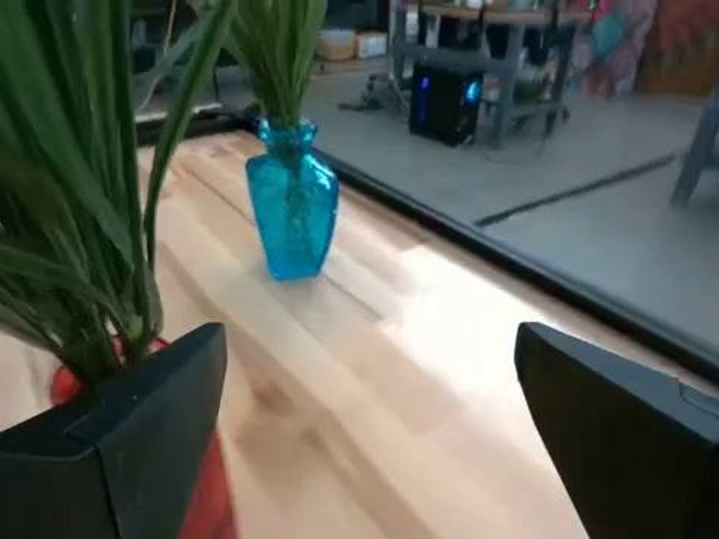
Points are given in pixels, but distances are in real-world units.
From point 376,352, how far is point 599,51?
16.336 feet

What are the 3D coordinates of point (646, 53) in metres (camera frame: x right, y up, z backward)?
(2.419, 1.826, -4.162)

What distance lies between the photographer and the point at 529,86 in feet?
10.99

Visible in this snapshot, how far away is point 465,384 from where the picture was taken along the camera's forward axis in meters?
0.31

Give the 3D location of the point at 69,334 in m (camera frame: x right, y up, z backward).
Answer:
(-0.069, -0.016, -0.113)

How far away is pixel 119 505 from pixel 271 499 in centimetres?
19.6

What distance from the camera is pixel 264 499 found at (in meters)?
0.24

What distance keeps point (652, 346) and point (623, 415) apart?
1.037 ft

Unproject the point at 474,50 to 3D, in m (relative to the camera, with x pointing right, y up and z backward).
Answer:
(0.774, 1.485, -3.305)

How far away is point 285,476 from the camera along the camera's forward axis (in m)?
0.25

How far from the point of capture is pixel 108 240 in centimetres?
11.2

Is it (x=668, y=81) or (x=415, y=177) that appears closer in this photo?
(x=415, y=177)

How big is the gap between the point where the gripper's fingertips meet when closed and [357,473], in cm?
17.0

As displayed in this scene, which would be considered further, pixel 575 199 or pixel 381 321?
pixel 575 199

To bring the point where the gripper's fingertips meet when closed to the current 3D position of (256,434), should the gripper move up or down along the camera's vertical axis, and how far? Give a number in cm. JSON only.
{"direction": "down", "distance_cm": 7.5}

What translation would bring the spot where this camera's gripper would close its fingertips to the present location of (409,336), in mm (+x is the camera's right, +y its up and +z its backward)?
(30, -30, -239)

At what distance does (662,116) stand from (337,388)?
480.8cm

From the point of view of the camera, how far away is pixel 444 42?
3.50 m

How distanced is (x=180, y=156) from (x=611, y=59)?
4779mm

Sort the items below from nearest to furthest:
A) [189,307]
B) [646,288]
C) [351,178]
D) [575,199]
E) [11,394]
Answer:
[11,394] → [189,307] → [351,178] → [646,288] → [575,199]

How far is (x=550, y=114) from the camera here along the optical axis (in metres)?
3.66

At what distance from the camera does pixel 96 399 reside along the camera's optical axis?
6.8 centimetres

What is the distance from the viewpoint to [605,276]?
6.764 ft

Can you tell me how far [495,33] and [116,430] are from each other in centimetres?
364.8

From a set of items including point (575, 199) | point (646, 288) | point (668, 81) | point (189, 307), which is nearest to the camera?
point (189, 307)

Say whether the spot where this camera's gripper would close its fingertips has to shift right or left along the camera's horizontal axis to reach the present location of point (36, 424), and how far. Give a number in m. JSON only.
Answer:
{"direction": "left", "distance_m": 0.048}
